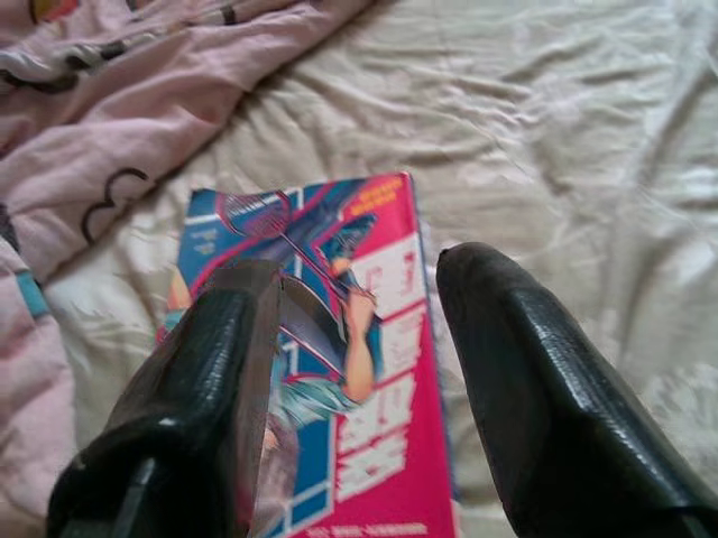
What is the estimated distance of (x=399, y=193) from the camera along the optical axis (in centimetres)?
28.5

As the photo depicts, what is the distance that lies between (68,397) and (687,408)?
11.84 inches

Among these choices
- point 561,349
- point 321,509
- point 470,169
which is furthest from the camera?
point 470,169

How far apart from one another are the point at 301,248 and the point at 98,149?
170 millimetres

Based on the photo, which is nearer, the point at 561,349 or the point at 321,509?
the point at 561,349

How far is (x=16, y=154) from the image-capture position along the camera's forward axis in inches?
12.35

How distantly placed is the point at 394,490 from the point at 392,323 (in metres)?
0.08

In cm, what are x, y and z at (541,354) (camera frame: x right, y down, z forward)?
(2.5, 1.2, 6.0)

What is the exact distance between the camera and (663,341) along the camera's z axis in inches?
8.40

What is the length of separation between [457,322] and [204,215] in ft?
0.78

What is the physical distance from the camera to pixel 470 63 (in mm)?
366

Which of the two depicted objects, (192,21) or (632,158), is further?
(192,21)

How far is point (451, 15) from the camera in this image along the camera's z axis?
0.41 m

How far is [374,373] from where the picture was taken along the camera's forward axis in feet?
0.71

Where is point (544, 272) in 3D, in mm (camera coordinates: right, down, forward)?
(105, 4, 245)

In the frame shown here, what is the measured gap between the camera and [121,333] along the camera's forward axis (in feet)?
0.87

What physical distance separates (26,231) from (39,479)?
0.530ft

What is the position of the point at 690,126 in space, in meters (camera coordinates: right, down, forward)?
(0.220, -0.092, 0.287)

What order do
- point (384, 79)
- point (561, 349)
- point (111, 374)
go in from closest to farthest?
point (561, 349)
point (111, 374)
point (384, 79)

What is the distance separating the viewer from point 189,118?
34.4 cm

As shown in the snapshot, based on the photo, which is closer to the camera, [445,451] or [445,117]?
[445,451]

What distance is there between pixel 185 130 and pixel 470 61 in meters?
0.24

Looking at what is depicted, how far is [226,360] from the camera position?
0.06 metres
